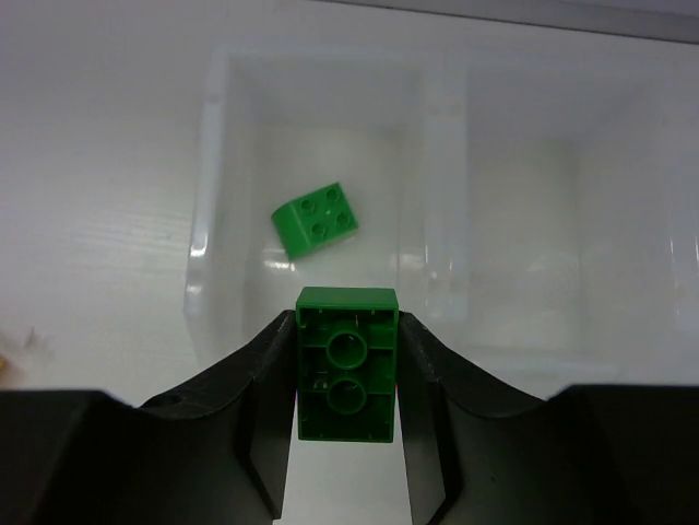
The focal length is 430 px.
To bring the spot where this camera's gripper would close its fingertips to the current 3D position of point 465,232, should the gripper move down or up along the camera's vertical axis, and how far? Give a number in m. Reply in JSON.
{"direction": "up", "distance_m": 0.034}

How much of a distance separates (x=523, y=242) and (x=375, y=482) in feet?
0.589

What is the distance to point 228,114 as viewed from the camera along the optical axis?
215mm

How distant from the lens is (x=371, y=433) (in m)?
0.137

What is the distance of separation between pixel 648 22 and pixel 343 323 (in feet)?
1.163

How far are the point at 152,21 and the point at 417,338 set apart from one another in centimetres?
30.8

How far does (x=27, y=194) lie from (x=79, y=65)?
3.76 inches

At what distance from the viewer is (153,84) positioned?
29.3 centimetres

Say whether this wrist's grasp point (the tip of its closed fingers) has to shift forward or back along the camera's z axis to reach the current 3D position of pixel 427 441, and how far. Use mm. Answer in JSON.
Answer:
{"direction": "back", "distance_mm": 68}

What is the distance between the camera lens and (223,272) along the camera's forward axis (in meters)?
0.222

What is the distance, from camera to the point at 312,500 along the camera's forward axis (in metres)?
0.257

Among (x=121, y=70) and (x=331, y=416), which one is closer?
(x=331, y=416)

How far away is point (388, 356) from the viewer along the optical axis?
135 mm

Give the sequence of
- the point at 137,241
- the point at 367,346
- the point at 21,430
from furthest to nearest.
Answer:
1. the point at 137,241
2. the point at 367,346
3. the point at 21,430

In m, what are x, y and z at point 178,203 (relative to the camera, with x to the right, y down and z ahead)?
(-0.109, -0.037, 0.281)

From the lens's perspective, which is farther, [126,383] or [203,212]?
[126,383]

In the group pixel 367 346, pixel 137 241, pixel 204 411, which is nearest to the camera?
pixel 204 411

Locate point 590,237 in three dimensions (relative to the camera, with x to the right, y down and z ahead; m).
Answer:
(0.159, -0.015, 0.278)

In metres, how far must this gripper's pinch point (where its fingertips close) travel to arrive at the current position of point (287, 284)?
0.130

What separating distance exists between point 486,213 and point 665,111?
0.108 meters

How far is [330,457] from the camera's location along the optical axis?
0.261 metres

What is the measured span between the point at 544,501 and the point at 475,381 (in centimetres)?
4.4

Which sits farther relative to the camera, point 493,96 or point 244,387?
point 493,96

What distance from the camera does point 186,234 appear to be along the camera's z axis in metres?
0.278

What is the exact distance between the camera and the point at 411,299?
0.838ft

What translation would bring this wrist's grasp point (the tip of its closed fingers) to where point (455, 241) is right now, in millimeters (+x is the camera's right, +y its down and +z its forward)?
(52, -30, 54)

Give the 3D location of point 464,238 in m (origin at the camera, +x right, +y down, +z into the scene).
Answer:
(0.056, -0.010, 0.204)
